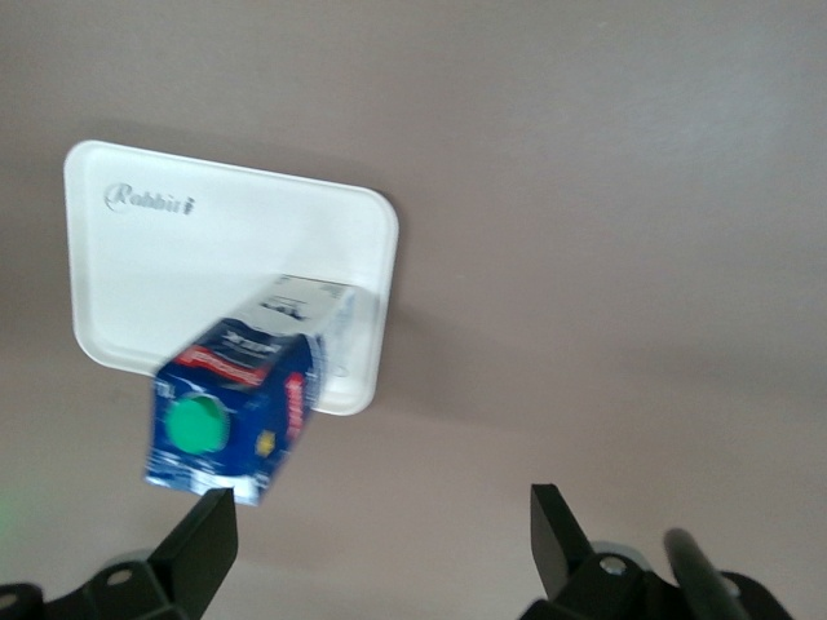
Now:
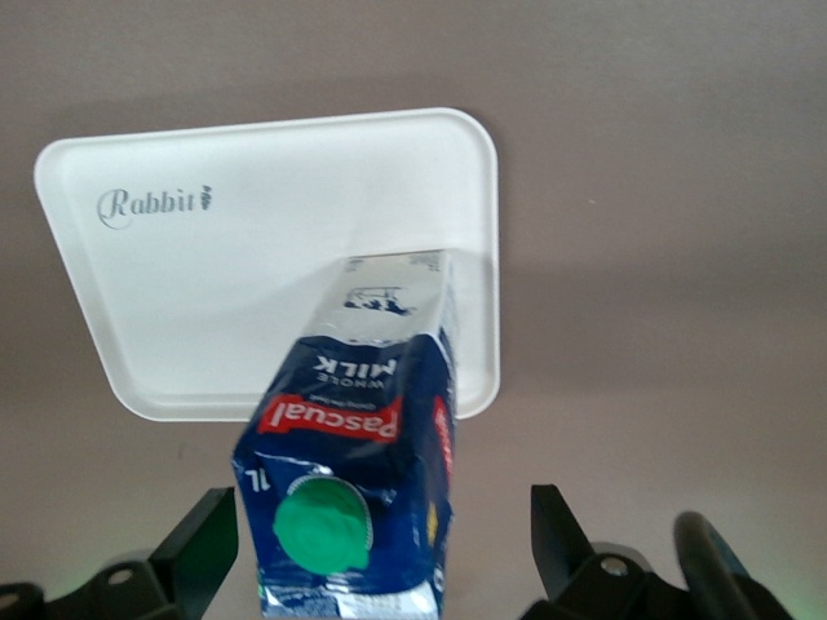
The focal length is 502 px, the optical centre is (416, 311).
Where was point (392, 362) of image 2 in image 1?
[278, 346]
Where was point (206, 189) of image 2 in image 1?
[190, 200]
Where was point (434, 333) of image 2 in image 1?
[312, 335]
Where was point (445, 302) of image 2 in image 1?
[331, 320]
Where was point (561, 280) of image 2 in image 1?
[430, 328]
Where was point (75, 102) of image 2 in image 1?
[112, 117]
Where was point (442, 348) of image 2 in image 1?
[315, 346]
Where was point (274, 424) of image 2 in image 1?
[186, 360]
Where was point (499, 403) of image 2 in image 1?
[372, 410]
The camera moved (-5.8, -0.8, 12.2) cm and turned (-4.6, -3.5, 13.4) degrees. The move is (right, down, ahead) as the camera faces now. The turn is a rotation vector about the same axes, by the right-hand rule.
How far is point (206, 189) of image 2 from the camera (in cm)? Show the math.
Same point in image 1: (190, 200)
Lens distortion: small
Corrected for the turn = (190, 200) rotated by (4.6, 3.5, -13.4) degrees = (199, 213)
Shift in y = 213 − 189 = 24 px
Pixels from centre = 213 − 311 = -98 px
Depth = (focal length × move down − pixels from centre × move ahead) ÷ shift = (502 × (-0.8) − (-98) × 12.2) ÷ 24 = (-401.6 − (-1195.6)) ÷ 24 = 794 ÷ 24 = 33.1 cm
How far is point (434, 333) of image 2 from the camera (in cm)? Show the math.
Same point in image 1: (312, 335)
Lens distortion: small
Corrected for the turn = (312, 335) rotated by (4.6, 3.5, -13.4) degrees = (347, 315)
Shift in x = 347 − 434 = -87 px
Pixels from centre = 347 − 416 = -69 px
Depth = (focal length × move right − pixels from centre × move ahead) ÷ shift = (502 × (-5.8) − (-69) × 12.2) ÷ (-87) = (-2911.6 − (-841.8)) ÷ (-87) = -2069.8 ÷ (-87) = 23.8 cm
